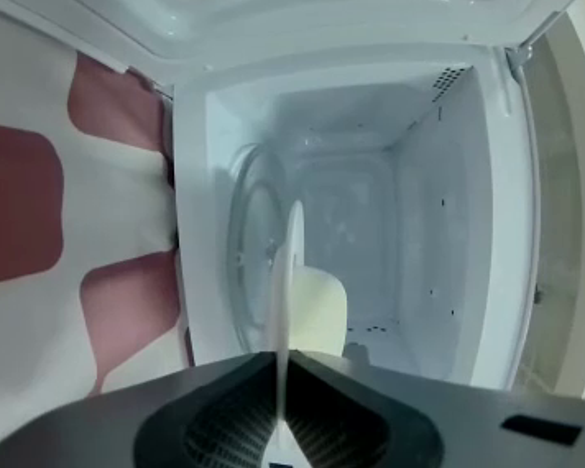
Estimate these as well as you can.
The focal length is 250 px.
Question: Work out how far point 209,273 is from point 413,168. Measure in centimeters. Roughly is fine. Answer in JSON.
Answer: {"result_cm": 27}

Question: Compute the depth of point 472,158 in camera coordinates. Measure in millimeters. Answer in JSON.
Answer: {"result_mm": 145}

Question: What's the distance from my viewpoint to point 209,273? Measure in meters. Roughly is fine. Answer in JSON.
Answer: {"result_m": 0.16}

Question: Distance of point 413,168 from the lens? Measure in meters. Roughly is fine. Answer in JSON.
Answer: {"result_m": 0.29}

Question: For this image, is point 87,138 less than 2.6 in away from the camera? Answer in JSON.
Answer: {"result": false}

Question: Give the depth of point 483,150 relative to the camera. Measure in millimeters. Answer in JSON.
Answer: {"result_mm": 131}

